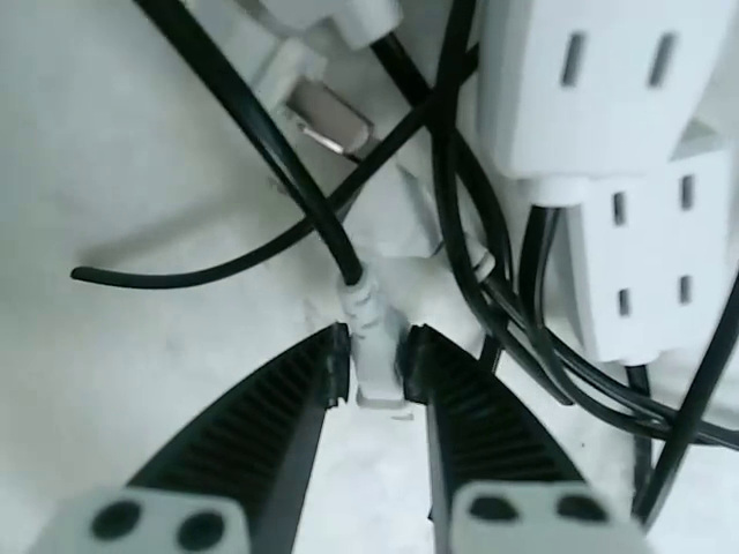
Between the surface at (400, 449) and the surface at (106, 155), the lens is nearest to the surface at (106, 155).
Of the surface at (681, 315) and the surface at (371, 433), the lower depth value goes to the surface at (681, 315).
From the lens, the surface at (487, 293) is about 12.3 cm away.
